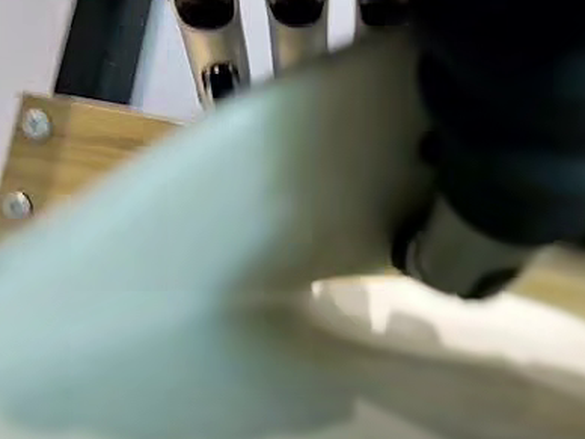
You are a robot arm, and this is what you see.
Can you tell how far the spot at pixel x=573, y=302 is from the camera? 9.9 centimeters.
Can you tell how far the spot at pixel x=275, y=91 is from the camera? 7.1 centimeters.
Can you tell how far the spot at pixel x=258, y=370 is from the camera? 9.2 centimeters.
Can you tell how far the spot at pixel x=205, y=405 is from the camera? 8.2 centimeters.
